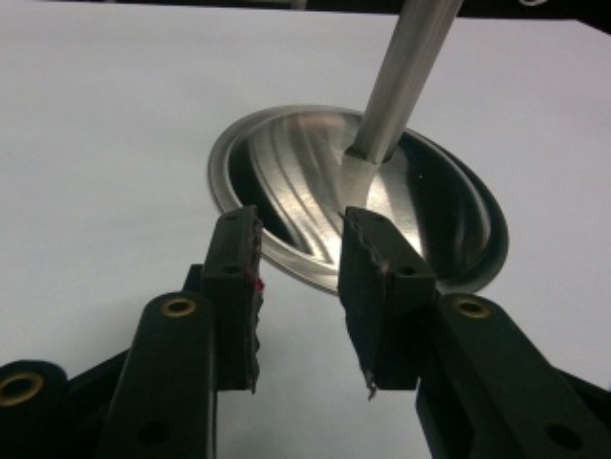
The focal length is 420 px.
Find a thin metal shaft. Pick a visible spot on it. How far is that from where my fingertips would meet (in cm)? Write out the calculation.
Where the fingertips would meet: pixel (298, 237), depth ≈ 11.2 cm
Thin metal shaft: pixel (405, 79), depth ≈ 16.1 cm
Forward = object depth - fingertip depth = 16.1 - 11.2 = 4.9 cm
Right of the fingertips ≈ 4.6 cm
Down from the fingertips ≈ -6.1 cm
Distance = √(forward² + right² + down²) = √(4.9² + 4.6² + (-6.1)²) = 9.1 cm
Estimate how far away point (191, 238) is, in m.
0.164
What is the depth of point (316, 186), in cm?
18.9
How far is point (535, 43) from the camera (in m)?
0.455
